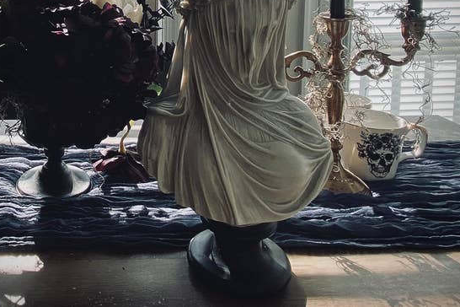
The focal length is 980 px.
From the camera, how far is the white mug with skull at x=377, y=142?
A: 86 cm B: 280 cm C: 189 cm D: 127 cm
D: 127 cm
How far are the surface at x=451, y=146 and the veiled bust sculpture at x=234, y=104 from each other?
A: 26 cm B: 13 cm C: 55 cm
C: 55 cm
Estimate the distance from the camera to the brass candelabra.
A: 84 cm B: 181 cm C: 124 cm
C: 124 cm
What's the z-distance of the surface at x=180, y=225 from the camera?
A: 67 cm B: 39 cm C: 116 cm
C: 116 cm
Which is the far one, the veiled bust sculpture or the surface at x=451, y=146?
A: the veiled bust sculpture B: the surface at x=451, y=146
B: the surface at x=451, y=146
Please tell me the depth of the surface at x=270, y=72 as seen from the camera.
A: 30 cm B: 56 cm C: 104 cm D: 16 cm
C: 104 cm
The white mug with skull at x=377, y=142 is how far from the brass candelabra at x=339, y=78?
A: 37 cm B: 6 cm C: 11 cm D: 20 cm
C: 11 cm
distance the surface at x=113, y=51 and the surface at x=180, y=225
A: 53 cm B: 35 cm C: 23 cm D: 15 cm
C: 23 cm
